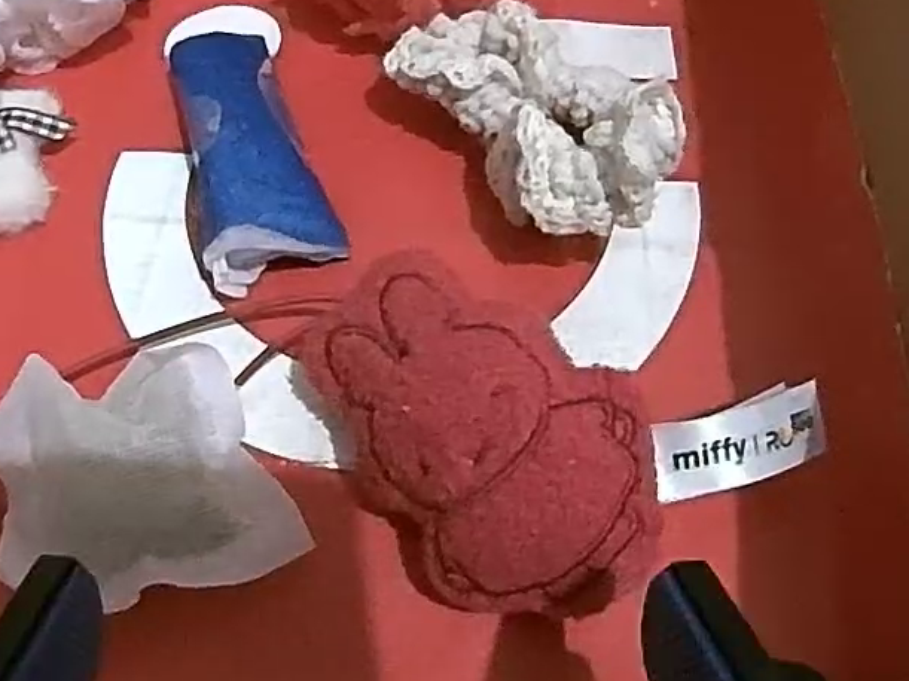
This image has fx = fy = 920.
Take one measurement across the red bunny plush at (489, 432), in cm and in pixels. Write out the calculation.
Actual size ≈ 7.1 cm
Edges: (378, 262), (603, 605)
Size in pixels = √((603 − 378)² + (605 − 262)²) = 410 px
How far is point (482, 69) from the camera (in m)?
0.190
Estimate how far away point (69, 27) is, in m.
0.222
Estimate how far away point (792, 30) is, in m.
0.194
